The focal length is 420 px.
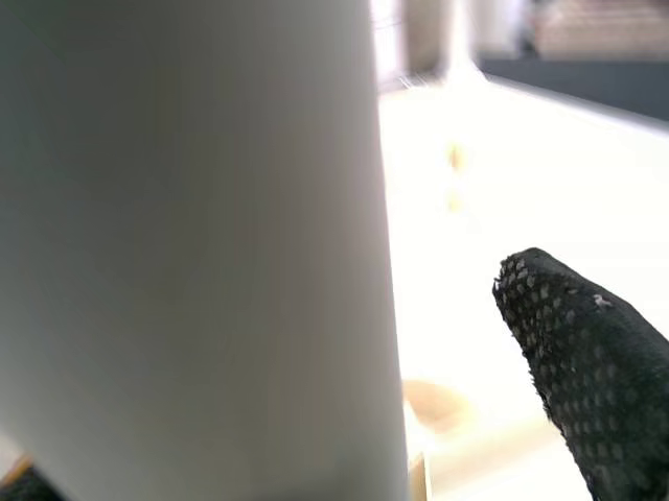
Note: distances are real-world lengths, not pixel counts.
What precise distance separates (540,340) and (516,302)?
1.1cm

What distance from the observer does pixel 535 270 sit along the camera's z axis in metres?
0.084

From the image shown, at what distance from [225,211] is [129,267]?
1.1cm

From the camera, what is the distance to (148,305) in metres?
0.045

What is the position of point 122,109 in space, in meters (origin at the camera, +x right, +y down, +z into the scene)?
(-0.018, -0.012, 0.036)

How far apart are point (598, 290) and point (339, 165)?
0.056m

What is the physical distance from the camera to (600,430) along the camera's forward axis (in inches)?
2.45

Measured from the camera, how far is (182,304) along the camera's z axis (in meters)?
0.046

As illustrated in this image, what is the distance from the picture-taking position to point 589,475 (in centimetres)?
6.4

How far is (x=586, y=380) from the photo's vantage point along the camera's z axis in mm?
66

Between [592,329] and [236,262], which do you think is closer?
[236,262]

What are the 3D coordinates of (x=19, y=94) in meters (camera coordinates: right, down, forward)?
(-0.027, -0.013, 0.035)

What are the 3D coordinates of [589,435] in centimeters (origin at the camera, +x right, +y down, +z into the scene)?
(3.9, 2.9, 6.4)

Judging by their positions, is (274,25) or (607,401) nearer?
(274,25)

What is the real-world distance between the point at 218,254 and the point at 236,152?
0.036ft

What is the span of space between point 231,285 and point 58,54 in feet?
0.087

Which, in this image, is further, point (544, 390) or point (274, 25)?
point (544, 390)

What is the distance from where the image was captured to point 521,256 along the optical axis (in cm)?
9.3

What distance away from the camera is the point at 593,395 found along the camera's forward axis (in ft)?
0.210

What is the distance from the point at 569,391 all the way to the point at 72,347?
0.236 ft

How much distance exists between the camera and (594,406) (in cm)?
6.4
